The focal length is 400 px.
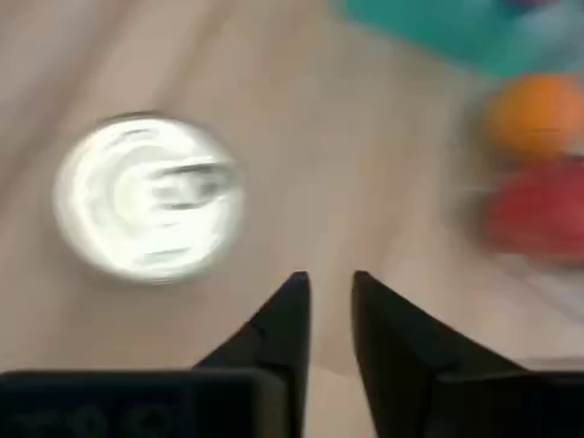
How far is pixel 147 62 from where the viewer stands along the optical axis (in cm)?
24.1

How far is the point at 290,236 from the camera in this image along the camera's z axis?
0.262 meters

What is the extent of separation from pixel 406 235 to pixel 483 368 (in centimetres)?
25.7

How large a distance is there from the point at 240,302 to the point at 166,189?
79 millimetres

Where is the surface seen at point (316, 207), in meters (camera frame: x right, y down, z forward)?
(0.017, -0.008, 0.275)

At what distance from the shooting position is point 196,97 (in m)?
0.251

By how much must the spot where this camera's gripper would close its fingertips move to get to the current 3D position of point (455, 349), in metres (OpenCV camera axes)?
(0.016, 0.002, -0.046)

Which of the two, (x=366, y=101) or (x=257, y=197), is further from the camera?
(x=366, y=101)

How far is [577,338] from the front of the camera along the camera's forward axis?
374 mm

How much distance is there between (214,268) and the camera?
0.771 ft

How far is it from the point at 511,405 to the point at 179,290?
204mm

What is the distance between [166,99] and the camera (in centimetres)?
24.2

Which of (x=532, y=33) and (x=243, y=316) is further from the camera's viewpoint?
(x=532, y=33)

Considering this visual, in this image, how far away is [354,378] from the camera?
0.262m

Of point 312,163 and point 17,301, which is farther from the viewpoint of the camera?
point 312,163

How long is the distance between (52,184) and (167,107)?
0.257ft

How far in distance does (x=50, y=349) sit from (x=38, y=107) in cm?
12.6

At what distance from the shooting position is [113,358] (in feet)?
0.664

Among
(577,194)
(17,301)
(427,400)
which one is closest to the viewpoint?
(427,400)

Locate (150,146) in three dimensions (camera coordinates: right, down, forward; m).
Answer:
(-0.079, -0.040, 0.220)

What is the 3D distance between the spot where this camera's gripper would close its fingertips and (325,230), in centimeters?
16.6

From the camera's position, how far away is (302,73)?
0.292 meters

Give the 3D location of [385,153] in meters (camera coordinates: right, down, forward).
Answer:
(0.073, -0.051, 0.312)

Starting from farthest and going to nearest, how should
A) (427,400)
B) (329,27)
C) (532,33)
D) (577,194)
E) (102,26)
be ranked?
(532,33)
(329,27)
(577,194)
(102,26)
(427,400)

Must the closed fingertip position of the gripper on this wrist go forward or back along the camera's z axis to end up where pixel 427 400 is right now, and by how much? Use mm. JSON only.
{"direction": "back", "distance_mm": 51}

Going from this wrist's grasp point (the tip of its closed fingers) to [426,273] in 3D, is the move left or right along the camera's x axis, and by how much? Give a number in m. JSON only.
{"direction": "right", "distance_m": 0.094}

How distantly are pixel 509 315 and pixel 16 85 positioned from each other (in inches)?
15.34
